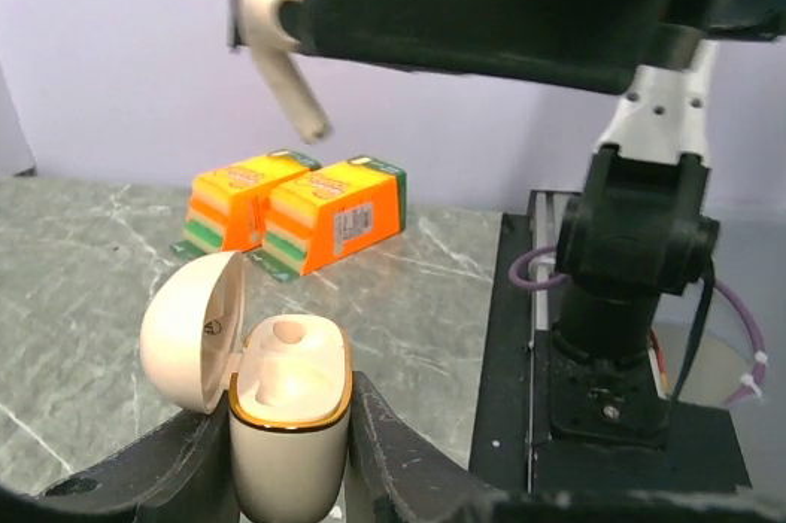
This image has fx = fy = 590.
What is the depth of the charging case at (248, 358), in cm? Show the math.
Real size ~ 5.1 cm
Edges: (183, 266), (339, 486)
Size in pixels = sqrt((339 - 183)**2 + (486 - 266)**2) = 270 px
Distance = focal length * real size / size in pixels = 590 * 5.1 / 270 = 11.1 cm
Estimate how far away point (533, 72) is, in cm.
12.1
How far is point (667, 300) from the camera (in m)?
0.500
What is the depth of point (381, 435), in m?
0.099
